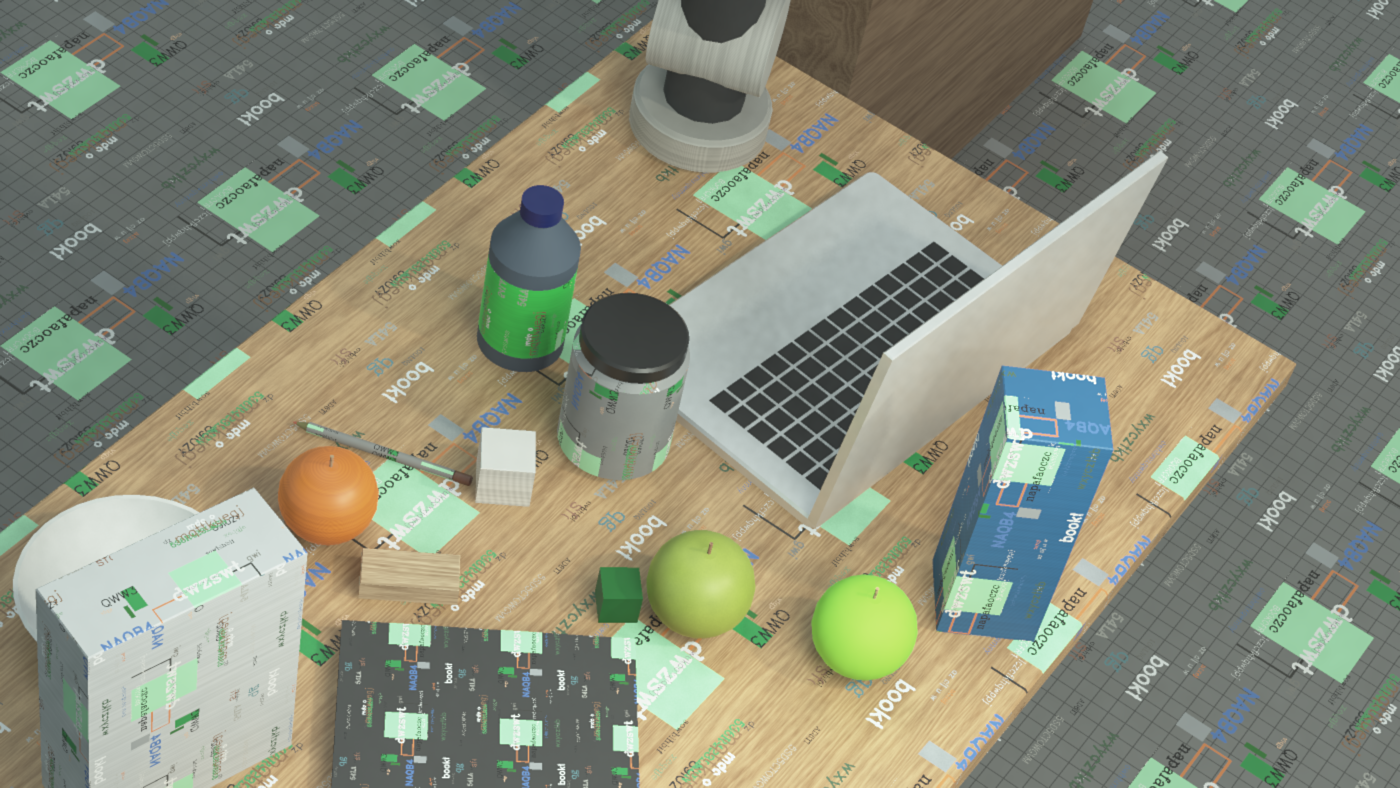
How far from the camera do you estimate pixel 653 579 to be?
183.2 cm

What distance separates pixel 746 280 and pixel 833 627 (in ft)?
1.180

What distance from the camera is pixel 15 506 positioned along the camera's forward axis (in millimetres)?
2765

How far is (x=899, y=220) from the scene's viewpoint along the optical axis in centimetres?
215.3

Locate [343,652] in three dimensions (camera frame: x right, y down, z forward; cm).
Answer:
(-23.4, 16.9, 178.9)

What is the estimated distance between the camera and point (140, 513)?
1.819m

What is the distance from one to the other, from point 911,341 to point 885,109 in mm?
1244

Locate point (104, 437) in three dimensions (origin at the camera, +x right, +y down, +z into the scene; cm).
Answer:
(-62.0, 4.5, 284.3)

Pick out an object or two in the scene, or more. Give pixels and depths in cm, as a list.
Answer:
- pen (386, 453): 191.8 cm

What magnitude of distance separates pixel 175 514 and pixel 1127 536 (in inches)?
26.81

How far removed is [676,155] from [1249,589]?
108.2cm

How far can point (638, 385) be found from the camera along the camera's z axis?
73.57 inches

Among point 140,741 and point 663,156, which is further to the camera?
point 663,156

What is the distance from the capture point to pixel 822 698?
1.844 metres

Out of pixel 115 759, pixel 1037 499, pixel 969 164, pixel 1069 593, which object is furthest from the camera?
pixel 969 164

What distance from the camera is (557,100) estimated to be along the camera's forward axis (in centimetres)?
220.1

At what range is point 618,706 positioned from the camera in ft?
5.891

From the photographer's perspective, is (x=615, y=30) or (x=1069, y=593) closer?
(x=1069, y=593)
